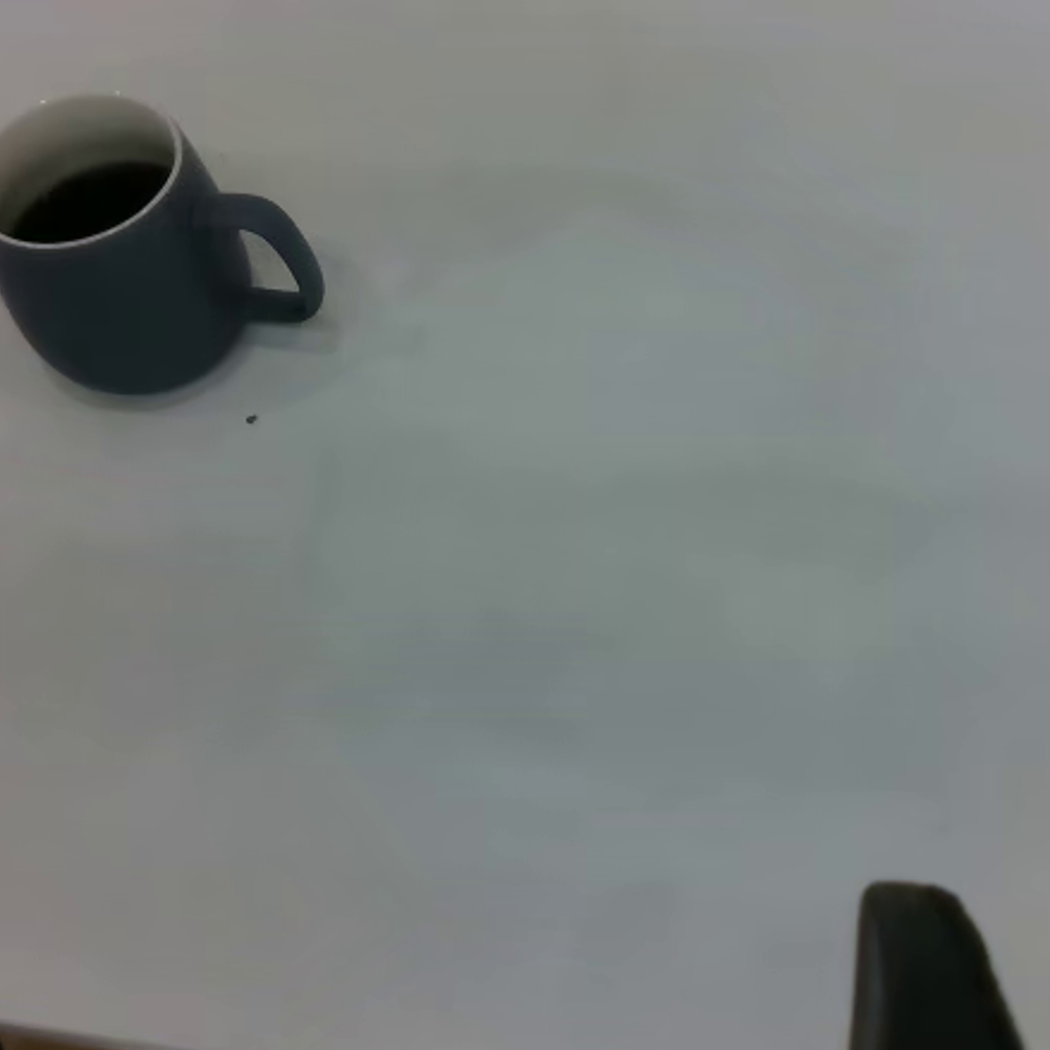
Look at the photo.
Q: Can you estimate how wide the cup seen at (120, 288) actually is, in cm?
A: I'd estimate 9.4cm.
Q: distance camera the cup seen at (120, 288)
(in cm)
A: The camera is 55.0cm from the cup seen at (120, 288).
